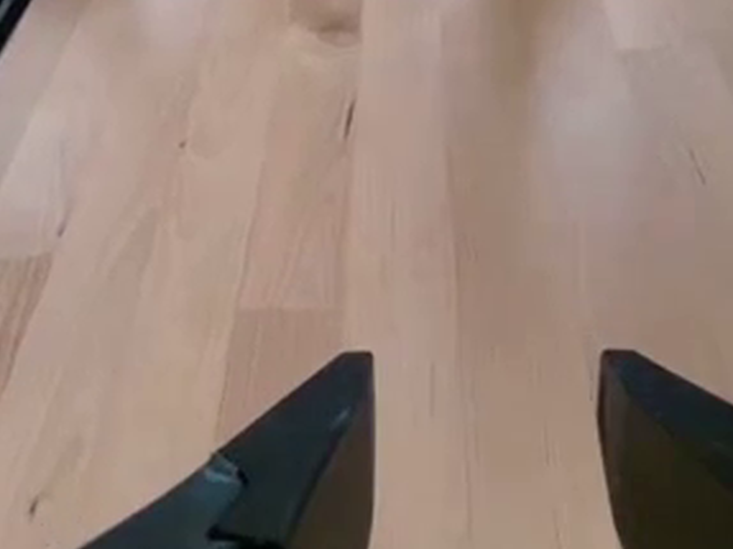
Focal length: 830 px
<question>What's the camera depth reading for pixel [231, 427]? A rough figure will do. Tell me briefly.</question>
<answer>Pixel [231, 427] appears at a camera distance of 0.32 m.</answer>
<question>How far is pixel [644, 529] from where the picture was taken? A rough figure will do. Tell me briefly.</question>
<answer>The camera's distance to pixel [644, 529] comes out to 0.09 m.</answer>
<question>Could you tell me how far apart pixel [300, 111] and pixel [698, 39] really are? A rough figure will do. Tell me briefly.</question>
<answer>The 3D distance between pixel [300, 111] and pixel [698, 39] comes to 0.22 m.</answer>
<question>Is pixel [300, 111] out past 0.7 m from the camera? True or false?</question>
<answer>False</answer>
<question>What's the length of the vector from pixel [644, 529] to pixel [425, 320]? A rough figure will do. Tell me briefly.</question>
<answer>The distance from pixel [644, 529] to pixel [425, 320] is 0.25 m.</answer>
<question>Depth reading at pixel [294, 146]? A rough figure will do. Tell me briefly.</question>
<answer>Measured from the camera, pixel [294, 146] is 0.43 m away.</answer>
